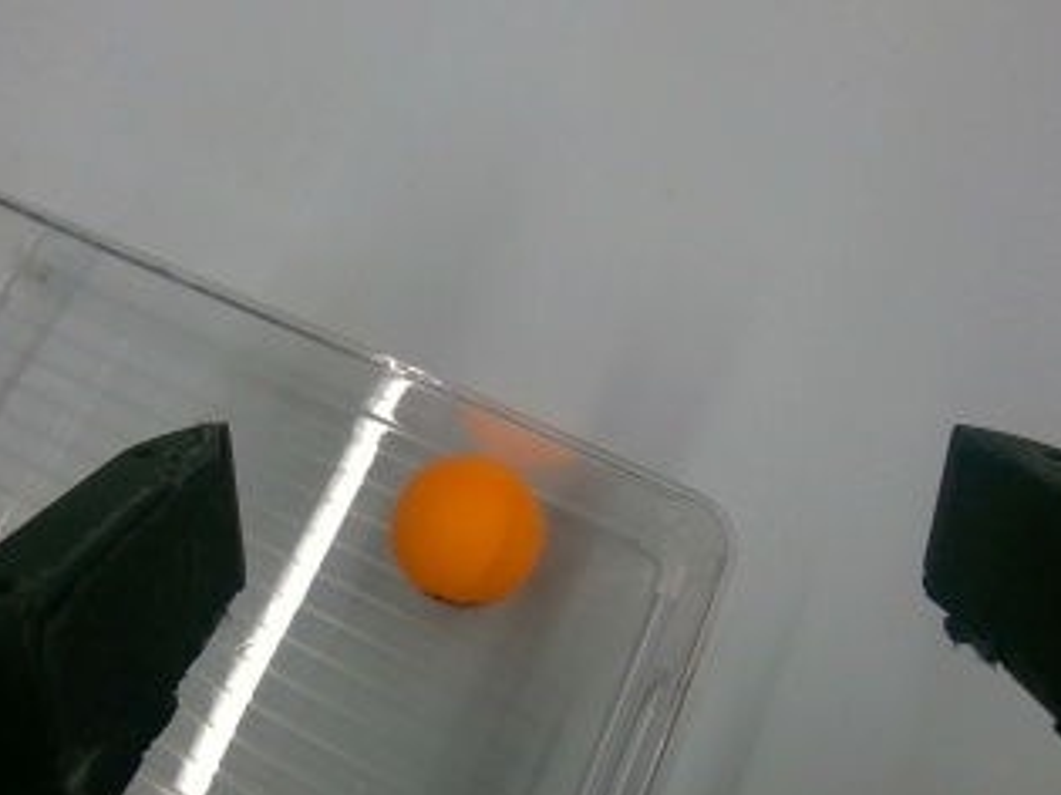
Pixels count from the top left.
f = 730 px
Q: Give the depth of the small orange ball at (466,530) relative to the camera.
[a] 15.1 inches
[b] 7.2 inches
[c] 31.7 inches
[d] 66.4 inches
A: [b]
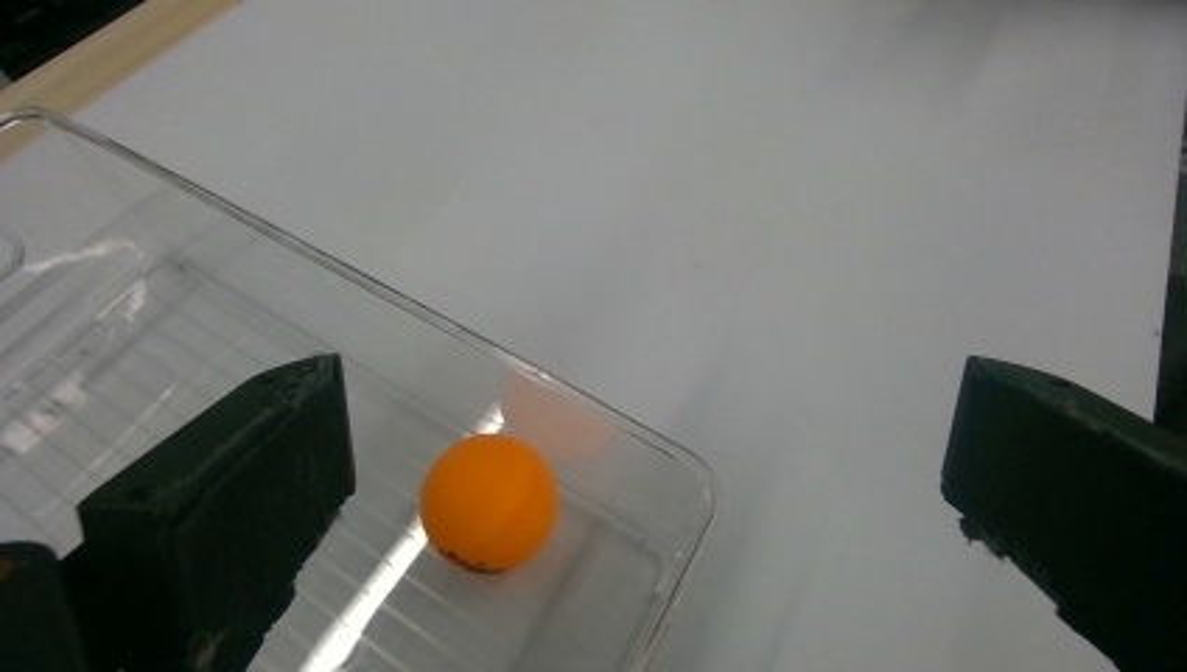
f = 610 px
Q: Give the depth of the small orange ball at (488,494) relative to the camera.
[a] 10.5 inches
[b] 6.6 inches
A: [b]
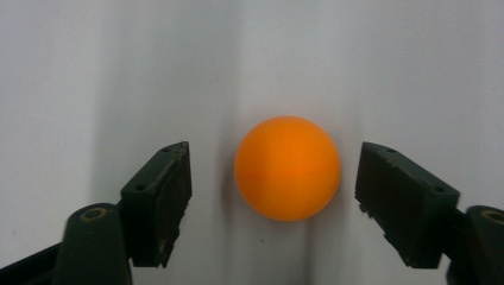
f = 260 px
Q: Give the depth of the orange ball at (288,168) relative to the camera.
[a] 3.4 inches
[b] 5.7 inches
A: [a]
